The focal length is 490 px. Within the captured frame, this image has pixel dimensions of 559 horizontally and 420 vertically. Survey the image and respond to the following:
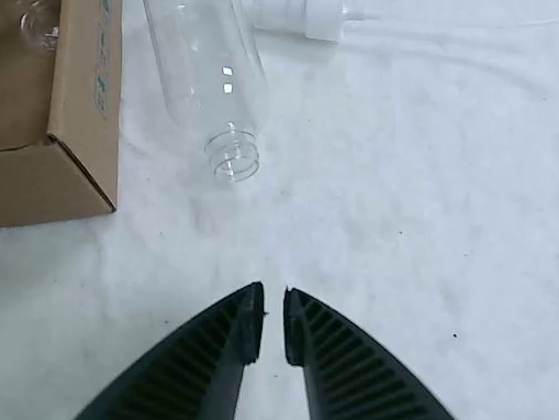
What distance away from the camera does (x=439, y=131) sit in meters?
0.239

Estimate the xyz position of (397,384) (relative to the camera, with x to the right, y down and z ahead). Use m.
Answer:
(0.023, 0.034, 0.096)

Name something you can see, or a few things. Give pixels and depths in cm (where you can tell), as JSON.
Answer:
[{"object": "cardboard box", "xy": [80, 78], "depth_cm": 19.3}, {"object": "uncapped bottle", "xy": [207, 67]}]

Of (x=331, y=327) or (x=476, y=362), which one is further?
(x=476, y=362)

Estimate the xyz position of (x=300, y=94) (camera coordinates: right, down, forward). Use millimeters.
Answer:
(11, -58, 251)

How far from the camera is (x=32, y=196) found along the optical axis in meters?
0.194

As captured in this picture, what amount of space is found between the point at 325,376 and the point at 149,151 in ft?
0.536

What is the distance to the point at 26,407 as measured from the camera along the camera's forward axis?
0.180m

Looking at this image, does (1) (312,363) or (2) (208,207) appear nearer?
(1) (312,363)

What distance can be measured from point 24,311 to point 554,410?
0.206 m

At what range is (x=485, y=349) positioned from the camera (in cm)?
18.9

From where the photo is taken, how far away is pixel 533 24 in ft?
0.895

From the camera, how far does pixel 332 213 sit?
219 mm

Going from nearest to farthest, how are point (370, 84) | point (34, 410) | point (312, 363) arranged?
1. point (312, 363)
2. point (34, 410)
3. point (370, 84)

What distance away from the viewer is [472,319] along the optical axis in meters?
0.195

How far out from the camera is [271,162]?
232 mm

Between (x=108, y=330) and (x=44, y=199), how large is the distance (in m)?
0.057

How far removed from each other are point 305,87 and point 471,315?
13.5cm
